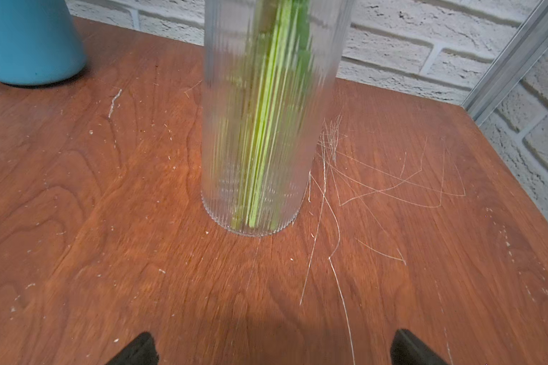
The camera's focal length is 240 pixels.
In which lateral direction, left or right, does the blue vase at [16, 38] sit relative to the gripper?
Left!
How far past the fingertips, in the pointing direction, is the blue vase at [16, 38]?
Roughly 19.9 cm ahead of the tips.
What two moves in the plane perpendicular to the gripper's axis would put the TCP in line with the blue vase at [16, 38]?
The gripper should go 22.8 cm to the left and 11.7 cm up.
